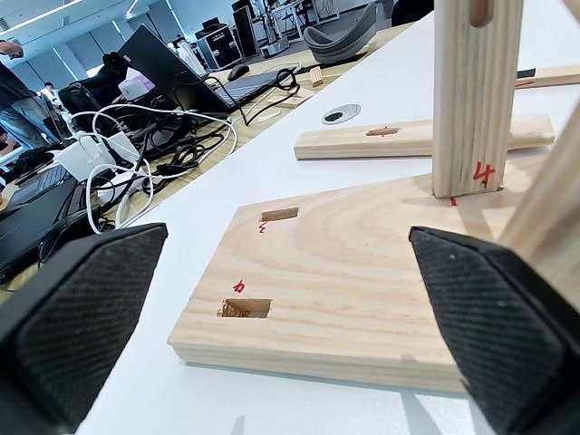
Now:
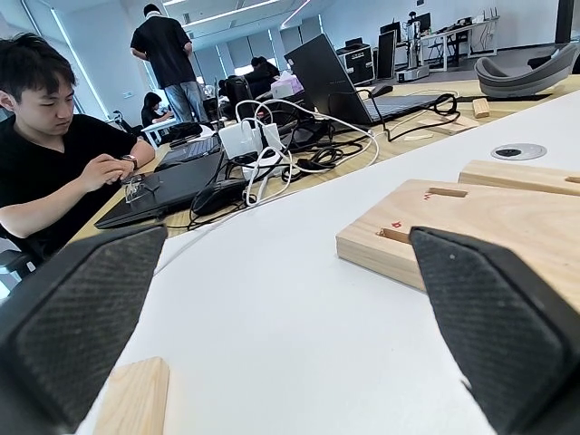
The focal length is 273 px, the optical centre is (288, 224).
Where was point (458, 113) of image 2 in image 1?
[298, 86]
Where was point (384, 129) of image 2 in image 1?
[241, 113]
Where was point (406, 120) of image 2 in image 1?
[260, 100]
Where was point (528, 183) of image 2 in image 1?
[340, 145]
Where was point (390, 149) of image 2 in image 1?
[245, 133]
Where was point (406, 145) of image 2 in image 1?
[260, 126]
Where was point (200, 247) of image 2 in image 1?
hidden
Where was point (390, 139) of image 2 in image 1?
[246, 122]
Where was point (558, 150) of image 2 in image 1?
[369, 106]
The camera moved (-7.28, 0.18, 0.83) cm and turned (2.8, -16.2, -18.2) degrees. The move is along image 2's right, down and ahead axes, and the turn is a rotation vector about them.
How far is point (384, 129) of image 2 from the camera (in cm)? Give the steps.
In image 1: (241, 113)
Lens distortion: small
Without the rotation = (241, 113) rotated by (-2.8, 16.2, 18.2) degrees = (352, 130)
Parallax in x = 352 - 384 = -32 px
Pixels from centre = 352 - 288 = 64 px
Depth = (focal length · move right - pixels from centre · move ahead) / parallax = (273 · (-7.28) - 64 · 0.83) / (-32) = (-1987.44 - 53.12) / (-32) = -2040.56 / (-32) = 63.8 cm
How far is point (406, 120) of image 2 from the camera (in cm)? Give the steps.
In image 1: (260, 100)
Lens distortion: small
Without the rotation = (260, 100) rotated by (-2.8, 16.2, 18.2) degrees = (375, 122)
Parallax in x = 375 - 406 = -31 px
Pixels from centre = 375 - 288 = 87 px
Depth = (focal length · move right - pixels from centre · move ahead) / parallax = (273 · (-7.28) - 87 · 0.83) / (-31) = (-1987.44 - 72.21) / (-31) = -2059.65 / (-31) = 66.4 cm
